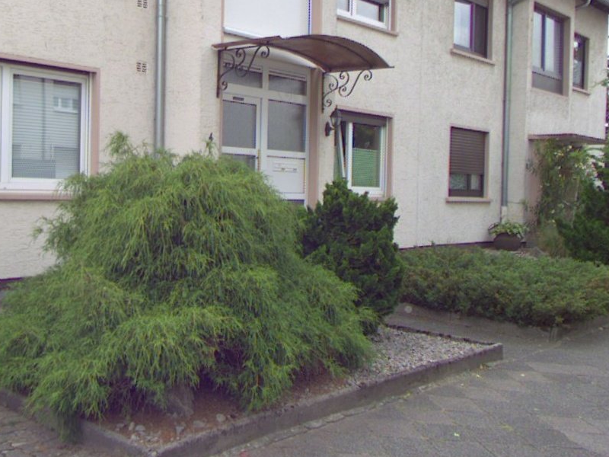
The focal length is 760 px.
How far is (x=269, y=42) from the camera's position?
9635mm

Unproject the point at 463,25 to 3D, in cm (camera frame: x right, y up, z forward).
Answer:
(310, 397, 1636)

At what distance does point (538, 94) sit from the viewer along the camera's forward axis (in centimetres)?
1746

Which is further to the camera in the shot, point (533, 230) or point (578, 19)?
point (578, 19)

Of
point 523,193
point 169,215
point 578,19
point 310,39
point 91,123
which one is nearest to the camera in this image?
point 169,215

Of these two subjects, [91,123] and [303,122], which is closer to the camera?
[91,123]

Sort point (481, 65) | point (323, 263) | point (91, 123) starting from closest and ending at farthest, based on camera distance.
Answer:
point (323, 263), point (91, 123), point (481, 65)

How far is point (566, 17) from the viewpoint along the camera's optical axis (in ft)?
63.0

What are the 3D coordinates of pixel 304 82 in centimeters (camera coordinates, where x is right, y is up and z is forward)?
(-3, 196, 1080)

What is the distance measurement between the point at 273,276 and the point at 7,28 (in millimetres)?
4271

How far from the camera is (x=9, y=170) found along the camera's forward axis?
7467 millimetres

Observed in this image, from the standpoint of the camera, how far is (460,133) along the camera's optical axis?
15.8 m

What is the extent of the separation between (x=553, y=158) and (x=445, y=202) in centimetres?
291

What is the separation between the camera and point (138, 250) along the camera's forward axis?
4.39 meters

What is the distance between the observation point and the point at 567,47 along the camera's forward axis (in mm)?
19166

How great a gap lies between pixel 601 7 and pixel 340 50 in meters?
14.1

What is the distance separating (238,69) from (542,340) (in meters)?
4.42

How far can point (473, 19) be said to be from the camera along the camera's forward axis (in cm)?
1629

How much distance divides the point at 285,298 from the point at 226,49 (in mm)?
5053

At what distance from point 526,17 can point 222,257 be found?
14.3 metres

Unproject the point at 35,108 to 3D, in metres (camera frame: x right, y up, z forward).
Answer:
(-2.89, 1.25, 7.79)

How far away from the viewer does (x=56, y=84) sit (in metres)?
9.89

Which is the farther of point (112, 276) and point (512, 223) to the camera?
point (512, 223)
